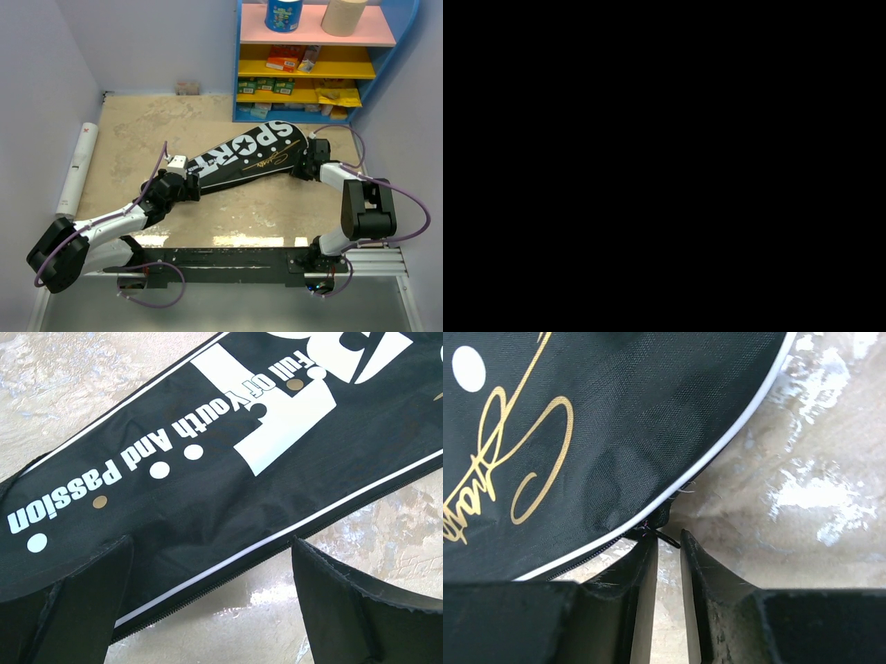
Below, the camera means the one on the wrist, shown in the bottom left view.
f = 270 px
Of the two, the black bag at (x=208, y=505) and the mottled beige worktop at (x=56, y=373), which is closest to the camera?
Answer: the black bag
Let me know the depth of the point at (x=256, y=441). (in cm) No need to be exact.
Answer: 17 centimeters
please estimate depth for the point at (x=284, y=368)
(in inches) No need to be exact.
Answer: 8 inches
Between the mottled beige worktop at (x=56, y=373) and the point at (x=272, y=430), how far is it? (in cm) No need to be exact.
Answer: 17 centimeters
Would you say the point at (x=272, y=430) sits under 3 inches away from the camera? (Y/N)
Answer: N
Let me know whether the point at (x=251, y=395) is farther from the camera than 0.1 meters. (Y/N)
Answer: Y
